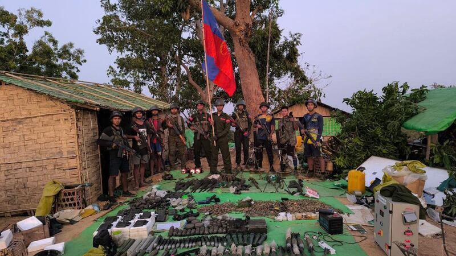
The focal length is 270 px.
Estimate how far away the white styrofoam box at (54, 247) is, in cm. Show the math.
Edges: (45, 247), (63, 253)
Actual span ≈ 31.3 cm
Apparent span = √((63 - 45)² + (253 - 247)²) = 19 px
Depth = focal length × actual span / apparent span = 270 × 31.3 / 19 = 444.8 cm
